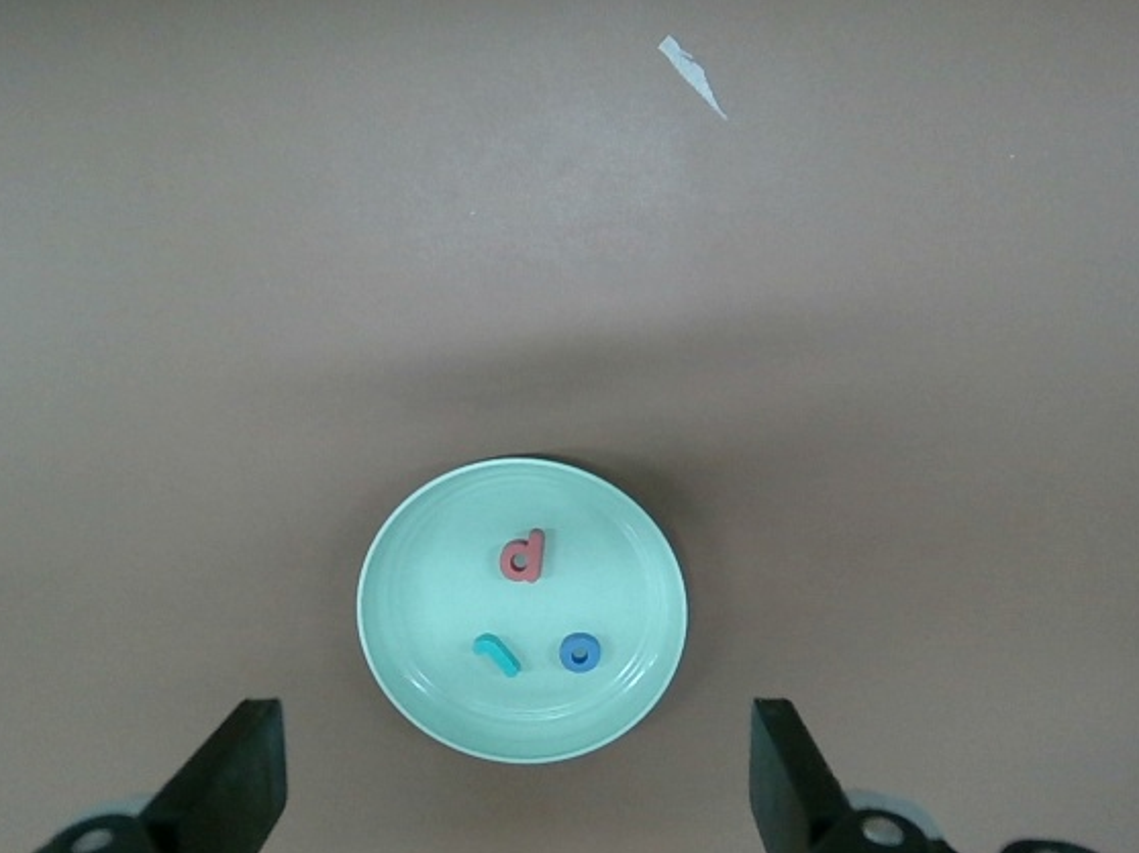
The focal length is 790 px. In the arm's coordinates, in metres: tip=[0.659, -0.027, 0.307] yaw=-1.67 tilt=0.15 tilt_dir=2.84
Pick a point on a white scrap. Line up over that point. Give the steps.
White scrap: pixel (695, 76)
Spot straight below the gripper: (567, 397)
Offset right in the image ≈ 0.074 m
Offset up in the image ≈ 0.179 m
Image right, in the arm's axes = (cos(yaw), sin(yaw)) = (cos(-1.67), sin(-1.67)) = (-0.099, -0.995)
Image up, in the arm's axes = (-sin(yaw), cos(yaw)) = (0.995, -0.099)
Move = offset right · image right + offset up · image up = 0.074 · (-0.099, -0.995) + 0.179 · (0.995, -0.099) = (0.171, -0.091) m
Goal = tip + move = (0.659, -0.027) + (0.171, -0.091) = (0.830, -0.118) m
Distance to move = √(0.171² + (-0.091)²) = 0.194 m
Lined up to begin with (within 0.02 m)? 0.194 ≥ 0.02, so no
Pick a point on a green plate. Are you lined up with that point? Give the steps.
Green plate: pixel (421, 615)
Spot straight below the gripper: (567, 397)
Offset right in the image ≈ -0.095 m
Offset up in the image ≈ -0.136 m
Image right, in the arm's axes = (cos(yaw), sin(yaw)) = (cos(-1.67), sin(-1.67)) = (-0.099, -0.995)
Image up, in the arm's axes = (-sin(yaw), cos(yaw)) = (0.995, -0.099)
Move = offset right · image right + offset up · image up = -0.095 · (-0.099, -0.995) + (-0.136) · (0.995, -0.099) = (-0.126, 0.108) m
Goal = tip + move = (0.659, -0.027) + (-0.126, 0.108) = (0.533, 0.081) m
Distance to move = √((-0.126)² + 0.108²) = 0.166 m
Lined up (within 0.02 m)? 0.166 ≥ 0.02, so no
